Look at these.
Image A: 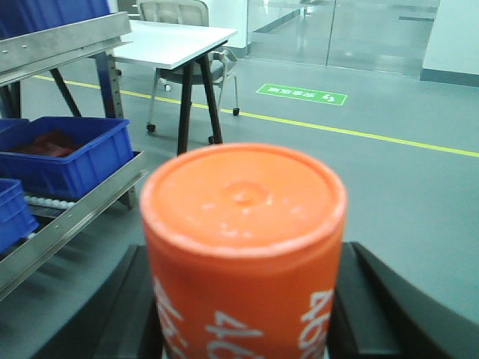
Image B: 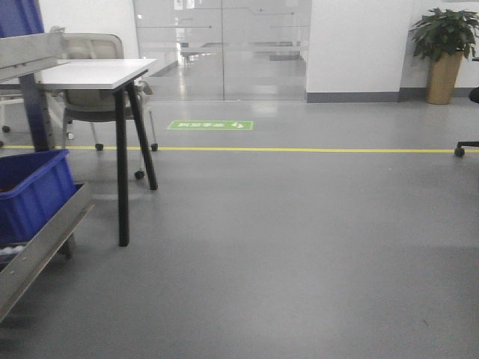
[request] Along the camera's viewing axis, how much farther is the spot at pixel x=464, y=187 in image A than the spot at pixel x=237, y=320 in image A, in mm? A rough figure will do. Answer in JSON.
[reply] {"result_mm": 1993}
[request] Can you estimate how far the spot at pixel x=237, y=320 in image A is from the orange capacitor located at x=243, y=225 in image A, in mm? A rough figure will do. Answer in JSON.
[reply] {"result_mm": 19}
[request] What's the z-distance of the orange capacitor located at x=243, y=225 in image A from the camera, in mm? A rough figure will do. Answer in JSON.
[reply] {"result_mm": 75}
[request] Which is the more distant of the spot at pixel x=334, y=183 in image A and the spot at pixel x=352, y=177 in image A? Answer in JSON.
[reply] {"result": "spot at pixel x=352, y=177 in image A"}
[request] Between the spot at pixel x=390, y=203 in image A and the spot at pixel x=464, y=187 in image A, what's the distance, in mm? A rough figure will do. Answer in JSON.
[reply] {"result_mm": 479}
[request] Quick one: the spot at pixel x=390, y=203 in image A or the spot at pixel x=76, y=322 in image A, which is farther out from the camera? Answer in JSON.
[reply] {"result": "spot at pixel x=390, y=203 in image A"}
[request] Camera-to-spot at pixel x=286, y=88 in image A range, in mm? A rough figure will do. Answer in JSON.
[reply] {"result_mm": 3500}
